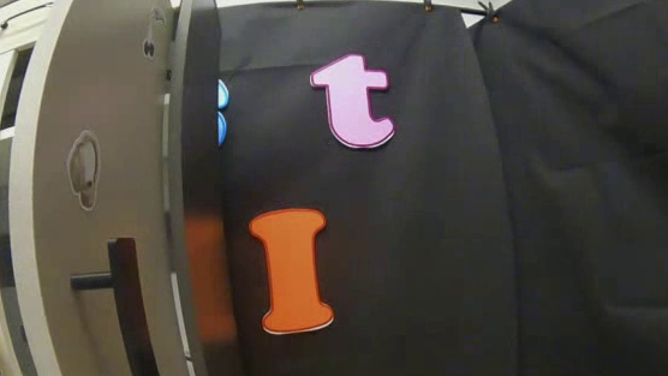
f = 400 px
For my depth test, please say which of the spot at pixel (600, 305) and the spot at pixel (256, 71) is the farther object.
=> spot at pixel (256, 71)
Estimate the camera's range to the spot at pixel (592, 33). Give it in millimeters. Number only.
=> 683
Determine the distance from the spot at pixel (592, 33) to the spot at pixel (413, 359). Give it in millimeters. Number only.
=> 1023
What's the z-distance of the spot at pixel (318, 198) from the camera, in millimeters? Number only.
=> 897
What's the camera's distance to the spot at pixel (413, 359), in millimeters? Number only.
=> 857
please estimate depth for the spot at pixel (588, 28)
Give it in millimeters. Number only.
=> 691
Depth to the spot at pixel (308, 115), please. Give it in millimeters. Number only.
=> 928
